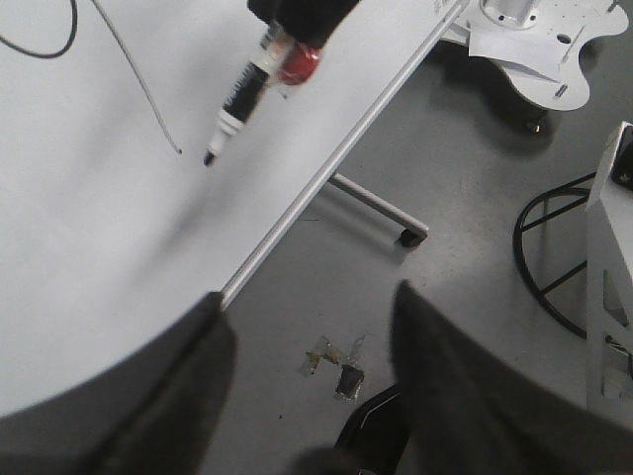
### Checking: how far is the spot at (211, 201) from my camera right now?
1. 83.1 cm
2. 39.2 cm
2.

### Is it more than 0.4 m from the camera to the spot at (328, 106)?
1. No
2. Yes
2.

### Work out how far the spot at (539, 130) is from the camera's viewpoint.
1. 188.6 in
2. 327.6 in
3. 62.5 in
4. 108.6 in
3.

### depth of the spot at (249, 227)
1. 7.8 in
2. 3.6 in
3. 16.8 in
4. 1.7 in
3.

